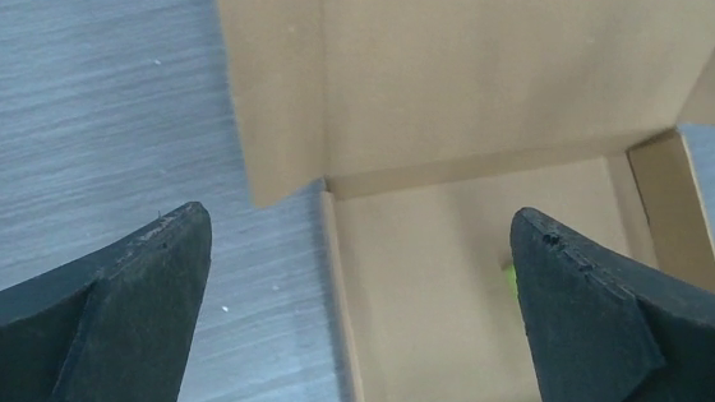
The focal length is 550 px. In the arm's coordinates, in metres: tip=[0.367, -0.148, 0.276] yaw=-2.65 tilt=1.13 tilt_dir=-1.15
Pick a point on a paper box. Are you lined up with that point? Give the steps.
Paper box: pixel (512, 0)
Where the gripper would land if lowered vertically: (314, 261)
Gap right in the image: about 0.092 m
Gap up in the image: about 0.124 m
Image right, in the arm's axes = (cos(yaw), sin(yaw)) = (cos(-2.65), sin(-2.65)) = (-0.882, -0.472)
Image up, in the arm's axes = (-sin(yaw), cos(yaw)) = (0.472, -0.882)
Move = gap right * image right + gap up * image up = 0.092 * (-0.882, -0.472) + 0.124 * (0.472, -0.882) = (-0.023, -0.153) m
Goal = tip + move = (0.367, -0.148) + (-0.023, -0.153) = (0.344, -0.301) m
Length of the move = sqrt((-0.023)^2 + (-0.153)^2) = 0.155 m
Lined up (within 0.02 m)? 0.155 >= 0.02, so no
